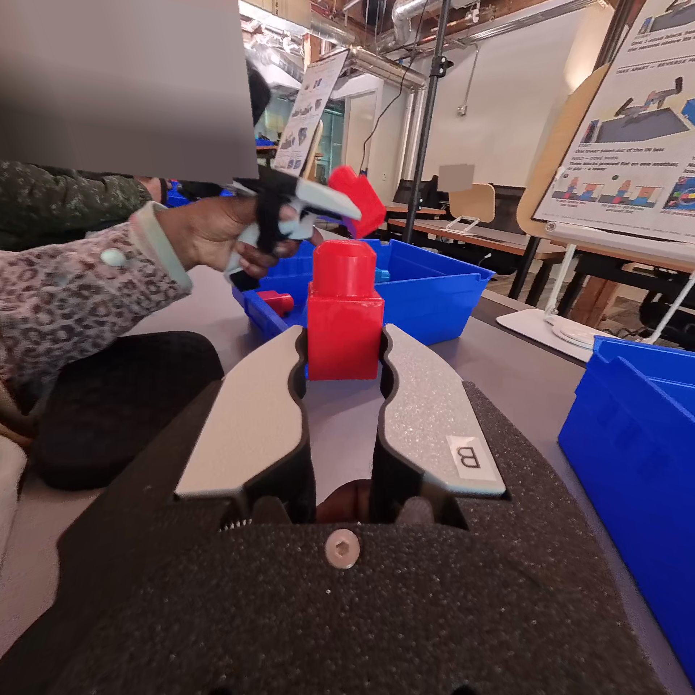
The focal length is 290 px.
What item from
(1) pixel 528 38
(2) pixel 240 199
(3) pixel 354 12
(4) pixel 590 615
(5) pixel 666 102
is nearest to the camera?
(4) pixel 590 615

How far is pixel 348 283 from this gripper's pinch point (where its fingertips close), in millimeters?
33

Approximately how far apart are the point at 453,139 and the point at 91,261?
604.6 cm

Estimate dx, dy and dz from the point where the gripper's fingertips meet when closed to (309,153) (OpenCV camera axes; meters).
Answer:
(-0.137, -0.700, 0.919)

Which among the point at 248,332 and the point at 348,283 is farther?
the point at 248,332

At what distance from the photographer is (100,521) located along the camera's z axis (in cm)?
5.7

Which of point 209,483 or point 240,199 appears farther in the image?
point 240,199

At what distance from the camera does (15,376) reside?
0.761 ft

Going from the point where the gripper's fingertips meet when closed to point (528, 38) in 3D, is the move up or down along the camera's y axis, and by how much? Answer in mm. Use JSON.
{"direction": "up", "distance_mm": 4013}

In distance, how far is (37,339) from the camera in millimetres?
232

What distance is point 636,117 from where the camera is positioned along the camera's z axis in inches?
15.07

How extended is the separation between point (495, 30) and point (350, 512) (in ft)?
20.048

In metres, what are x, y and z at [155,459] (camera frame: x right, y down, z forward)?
(-0.045, 0.026, 0.068)

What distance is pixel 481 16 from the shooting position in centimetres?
325.3

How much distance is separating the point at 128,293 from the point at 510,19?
583.6 centimetres

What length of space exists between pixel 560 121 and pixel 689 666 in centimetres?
61.5

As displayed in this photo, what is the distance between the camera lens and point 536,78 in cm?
381.4

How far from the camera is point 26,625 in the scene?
0.129 metres

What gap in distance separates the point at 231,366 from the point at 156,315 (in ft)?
0.554

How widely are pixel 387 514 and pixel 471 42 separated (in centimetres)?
641.3

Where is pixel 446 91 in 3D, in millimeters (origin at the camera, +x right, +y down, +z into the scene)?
(1625, -4203, 4786)

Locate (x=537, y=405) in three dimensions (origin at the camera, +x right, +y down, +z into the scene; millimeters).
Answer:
(205, 62, 315)

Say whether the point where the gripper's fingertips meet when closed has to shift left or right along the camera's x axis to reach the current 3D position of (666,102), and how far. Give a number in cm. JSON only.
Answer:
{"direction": "right", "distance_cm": 39.8}

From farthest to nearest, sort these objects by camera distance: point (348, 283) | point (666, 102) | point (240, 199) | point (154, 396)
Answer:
point (666, 102), point (240, 199), point (154, 396), point (348, 283)

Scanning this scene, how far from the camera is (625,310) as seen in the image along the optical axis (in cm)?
305.0

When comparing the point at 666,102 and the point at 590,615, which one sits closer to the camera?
the point at 590,615

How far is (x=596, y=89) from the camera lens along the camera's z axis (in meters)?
0.417
